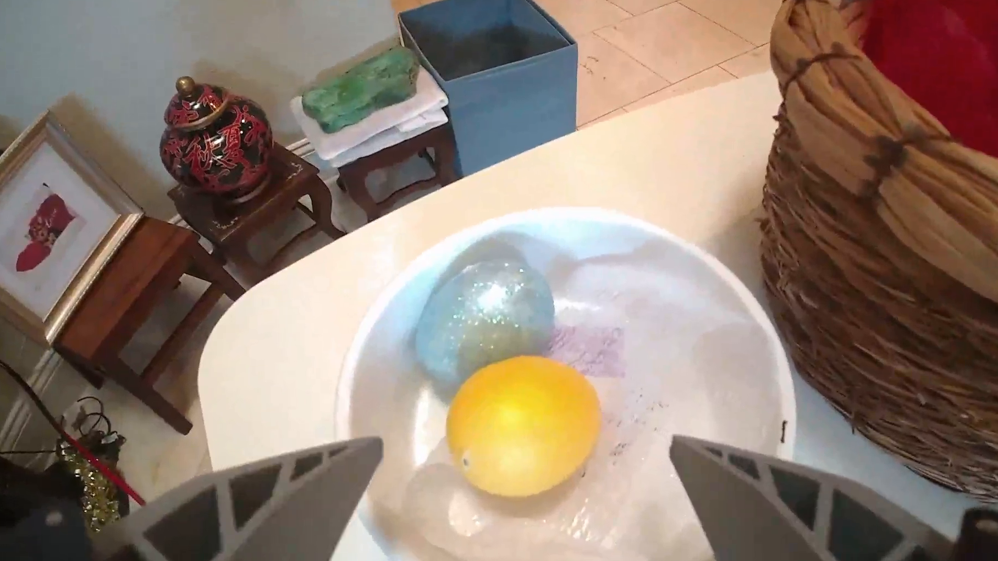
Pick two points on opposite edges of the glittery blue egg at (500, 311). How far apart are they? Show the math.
Physical span ≈ 5.1 cm
Endpoints: (414, 346), (551, 291)
Span in pixels = √((551 − 414)² + (346 − 291)²) = 148 px
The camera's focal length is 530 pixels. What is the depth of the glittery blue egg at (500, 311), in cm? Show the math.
Distance from the camera = focal length × physical span / span in pixels = 530 × 5.1 / 148 = 18.3 cm
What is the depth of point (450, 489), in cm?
18.2
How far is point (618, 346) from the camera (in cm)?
20.5
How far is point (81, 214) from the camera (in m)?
0.856
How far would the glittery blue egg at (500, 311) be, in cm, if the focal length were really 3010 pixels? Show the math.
Distance from the camera = focal length × physical span / span in pixels = 3010 × 5.1 / 148 = 103.7 cm
